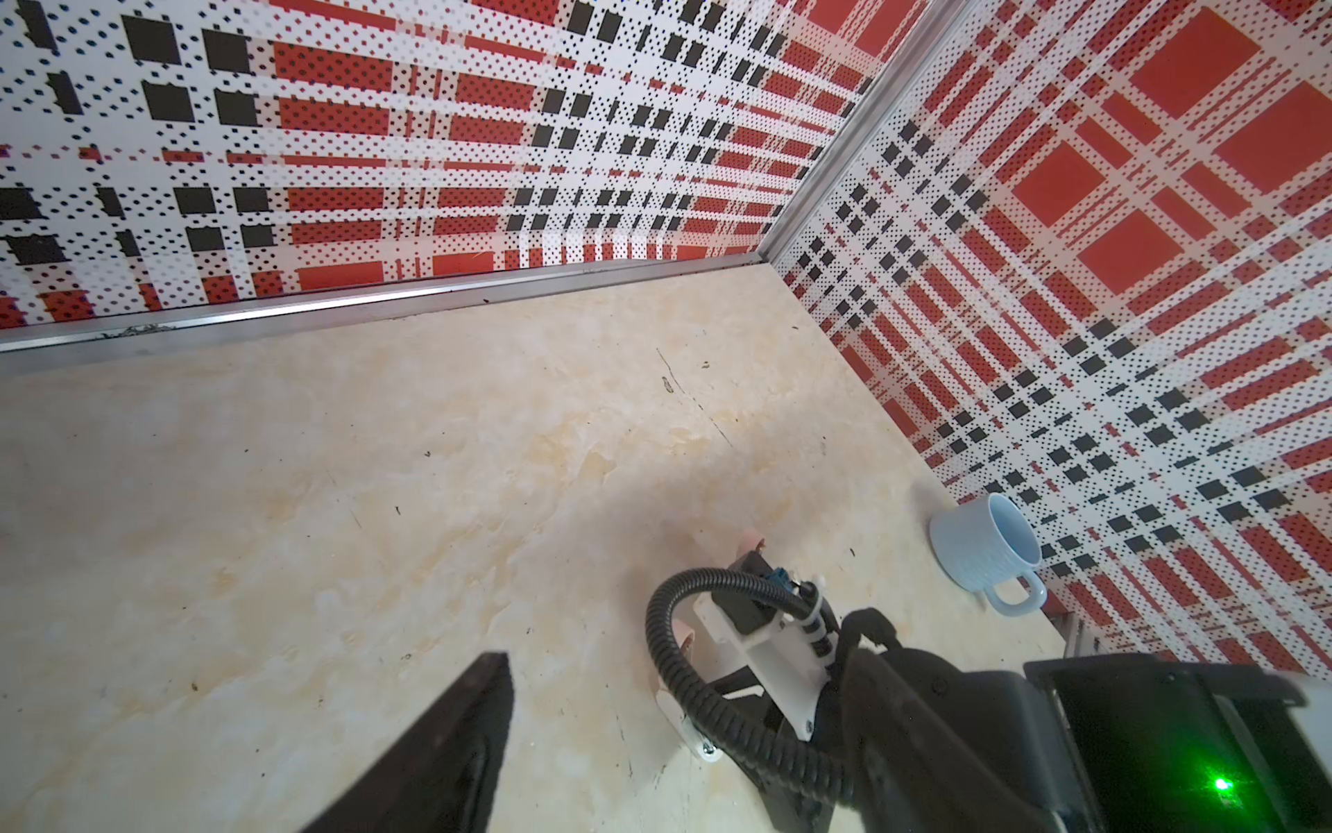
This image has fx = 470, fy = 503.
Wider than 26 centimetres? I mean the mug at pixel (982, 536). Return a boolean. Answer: false
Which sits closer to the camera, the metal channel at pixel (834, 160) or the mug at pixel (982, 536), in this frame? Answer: the mug
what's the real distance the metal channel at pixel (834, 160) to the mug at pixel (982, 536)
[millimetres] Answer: 574 millimetres
